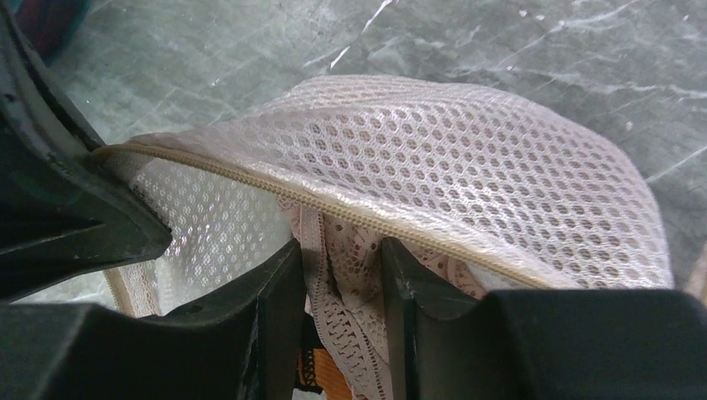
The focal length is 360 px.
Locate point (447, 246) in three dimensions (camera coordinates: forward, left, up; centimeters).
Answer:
(9.5, -2.3, -1.3)

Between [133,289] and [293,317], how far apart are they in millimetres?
70

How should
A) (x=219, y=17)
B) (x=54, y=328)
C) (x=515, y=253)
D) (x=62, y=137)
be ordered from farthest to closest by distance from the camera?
1. (x=219, y=17)
2. (x=515, y=253)
3. (x=62, y=137)
4. (x=54, y=328)

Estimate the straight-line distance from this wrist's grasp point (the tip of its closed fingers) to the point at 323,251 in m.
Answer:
0.016

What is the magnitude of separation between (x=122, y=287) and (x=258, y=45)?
0.157 meters

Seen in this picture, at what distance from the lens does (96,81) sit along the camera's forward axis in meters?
0.224

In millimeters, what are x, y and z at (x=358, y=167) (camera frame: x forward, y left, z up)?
(104, 0, 9)

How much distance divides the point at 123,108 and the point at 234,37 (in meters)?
0.082

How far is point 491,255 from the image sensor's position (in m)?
0.097

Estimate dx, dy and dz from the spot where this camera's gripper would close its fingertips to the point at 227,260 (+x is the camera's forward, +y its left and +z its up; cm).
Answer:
(-1.8, 4.2, -0.4)

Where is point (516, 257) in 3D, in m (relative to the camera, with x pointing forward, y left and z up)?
(0.100, -0.043, -0.016)

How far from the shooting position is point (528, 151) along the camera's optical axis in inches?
4.72

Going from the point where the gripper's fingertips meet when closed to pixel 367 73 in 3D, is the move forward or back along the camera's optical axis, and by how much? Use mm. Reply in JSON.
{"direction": "forward", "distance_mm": 70}

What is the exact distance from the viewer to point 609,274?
0.105 meters

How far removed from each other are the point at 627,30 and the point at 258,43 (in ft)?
0.738

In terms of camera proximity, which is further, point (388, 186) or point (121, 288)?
point (121, 288)

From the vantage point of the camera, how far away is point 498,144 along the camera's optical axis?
11.9 centimetres

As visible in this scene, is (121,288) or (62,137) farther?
(121,288)

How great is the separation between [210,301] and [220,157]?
3.5 cm

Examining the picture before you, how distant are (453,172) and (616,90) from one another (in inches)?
6.86

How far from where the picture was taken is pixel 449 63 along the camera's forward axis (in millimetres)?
219

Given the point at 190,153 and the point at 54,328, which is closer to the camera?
the point at 54,328

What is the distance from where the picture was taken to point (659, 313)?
0.107 ft

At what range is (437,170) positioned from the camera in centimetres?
10.9

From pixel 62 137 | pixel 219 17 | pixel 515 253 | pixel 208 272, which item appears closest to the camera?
pixel 62 137

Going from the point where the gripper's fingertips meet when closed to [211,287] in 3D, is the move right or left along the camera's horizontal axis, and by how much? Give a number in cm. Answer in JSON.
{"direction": "left", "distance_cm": 4.9}

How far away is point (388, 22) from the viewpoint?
8.71 inches
